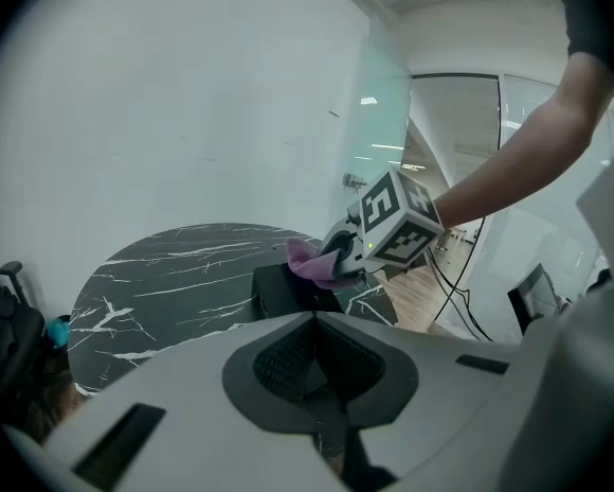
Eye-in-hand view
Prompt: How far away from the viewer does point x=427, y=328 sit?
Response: The camera is 1.375 meters from point x=427, y=328.

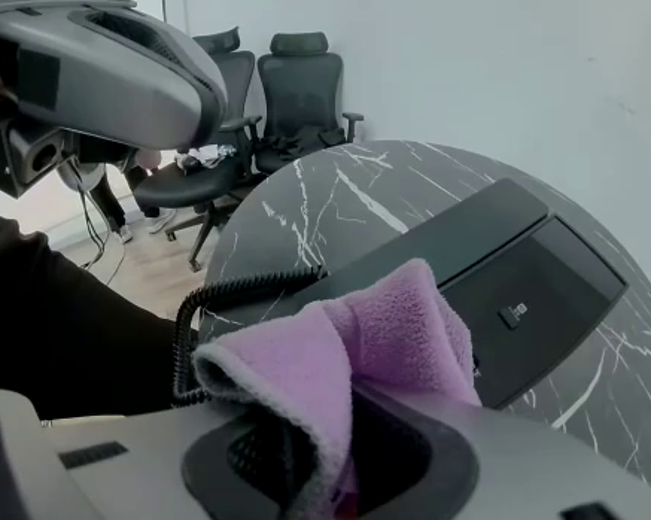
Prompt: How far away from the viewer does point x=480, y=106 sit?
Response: The camera is 0.559 meters from point x=480, y=106.

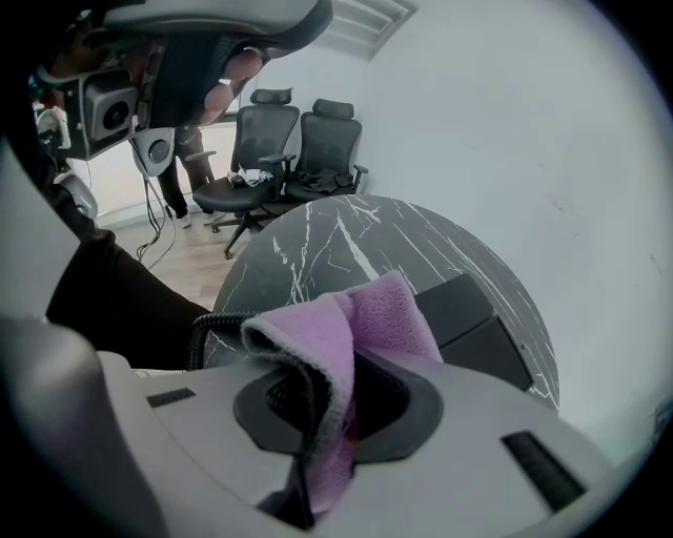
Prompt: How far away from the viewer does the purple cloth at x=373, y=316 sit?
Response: The camera is 0.108 meters from the purple cloth at x=373, y=316.

